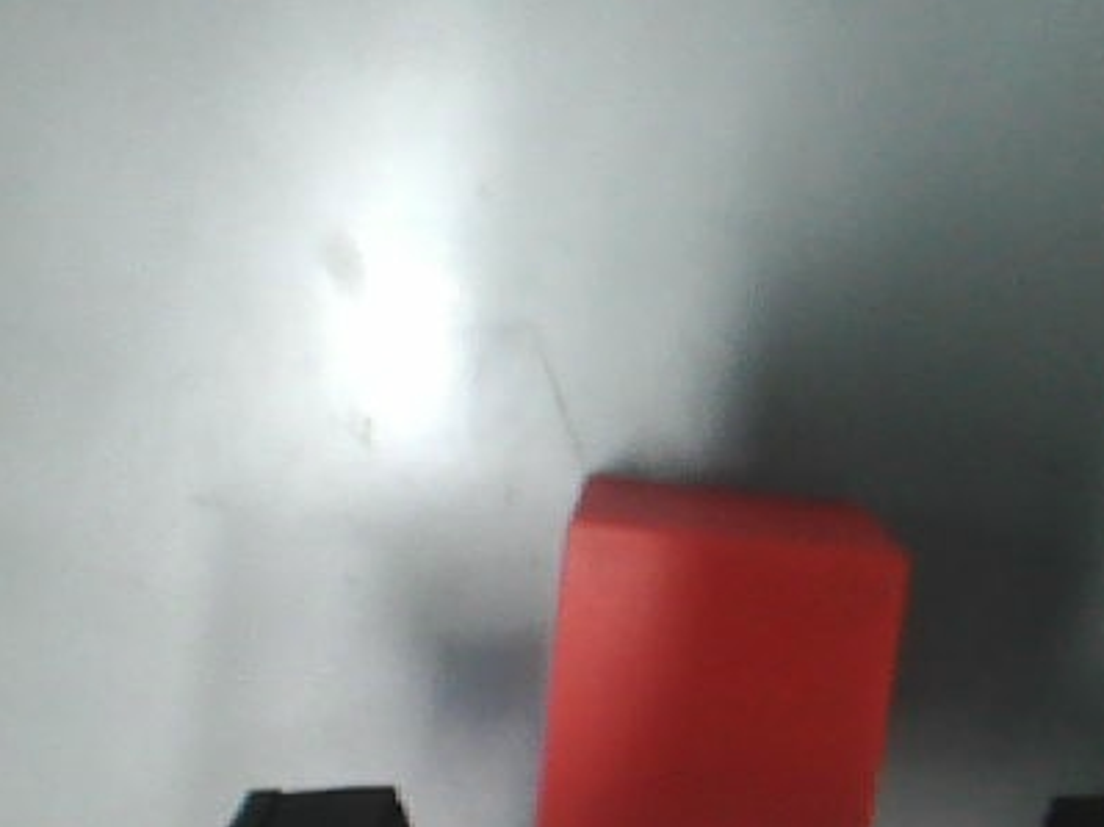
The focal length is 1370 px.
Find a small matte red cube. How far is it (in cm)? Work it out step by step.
Location: (731, 620)
Edges: (555, 659), (888, 696)
Size in pixels = √((888 − 555)² + (696 − 659)²) = 335 px
True size ≈ 3.2 cm
Distance from the camera = focal length × true size / size in pixels = 1370 × 3.2 / 335 = 13.1 cm
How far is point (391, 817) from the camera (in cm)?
11.4
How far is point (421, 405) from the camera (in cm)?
16.5
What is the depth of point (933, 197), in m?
0.161
